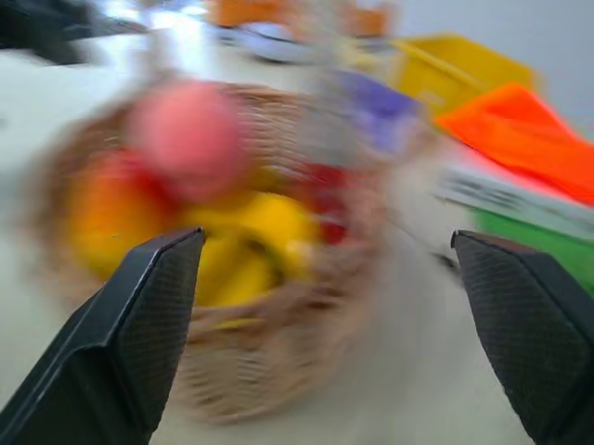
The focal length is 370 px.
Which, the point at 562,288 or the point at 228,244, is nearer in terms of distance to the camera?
the point at 562,288

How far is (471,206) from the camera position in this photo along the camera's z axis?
0.359 metres

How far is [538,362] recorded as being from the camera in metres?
0.066

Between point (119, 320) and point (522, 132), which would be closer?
point (119, 320)

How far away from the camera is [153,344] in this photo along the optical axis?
6.8cm

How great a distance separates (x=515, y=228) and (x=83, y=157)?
357 millimetres

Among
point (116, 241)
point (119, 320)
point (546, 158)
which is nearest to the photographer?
point (119, 320)

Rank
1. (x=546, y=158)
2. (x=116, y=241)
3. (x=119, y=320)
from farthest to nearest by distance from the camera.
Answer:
(x=546, y=158) > (x=116, y=241) > (x=119, y=320)

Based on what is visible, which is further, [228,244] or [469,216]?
[469,216]

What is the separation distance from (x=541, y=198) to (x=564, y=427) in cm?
33.1

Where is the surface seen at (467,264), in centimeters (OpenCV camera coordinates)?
(4.6, 1.1, 9.5)

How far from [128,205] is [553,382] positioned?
19.9 centimetres

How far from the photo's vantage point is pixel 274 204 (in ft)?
0.741

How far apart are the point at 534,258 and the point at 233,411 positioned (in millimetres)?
154

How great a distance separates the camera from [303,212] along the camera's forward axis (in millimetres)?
227

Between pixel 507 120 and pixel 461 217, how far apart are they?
0.117 m

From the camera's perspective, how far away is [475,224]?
1.118 feet

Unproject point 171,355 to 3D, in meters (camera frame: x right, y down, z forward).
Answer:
(-0.025, 0.028, 0.076)

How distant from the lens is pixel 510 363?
0.244 feet

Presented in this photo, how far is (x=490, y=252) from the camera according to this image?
0.083 m

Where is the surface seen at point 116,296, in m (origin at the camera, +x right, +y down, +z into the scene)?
(-0.031, 0.013, 0.064)

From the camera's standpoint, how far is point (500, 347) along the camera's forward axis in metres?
0.078
